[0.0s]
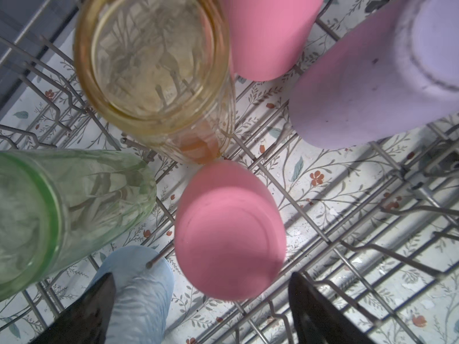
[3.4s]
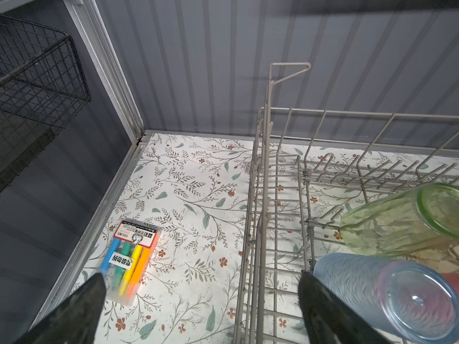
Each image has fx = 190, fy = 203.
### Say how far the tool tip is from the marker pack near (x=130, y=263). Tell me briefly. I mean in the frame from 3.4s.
339 millimeters.

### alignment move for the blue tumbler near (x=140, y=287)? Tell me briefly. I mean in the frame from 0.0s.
50 millimeters left and 65 millimeters down, roughly.

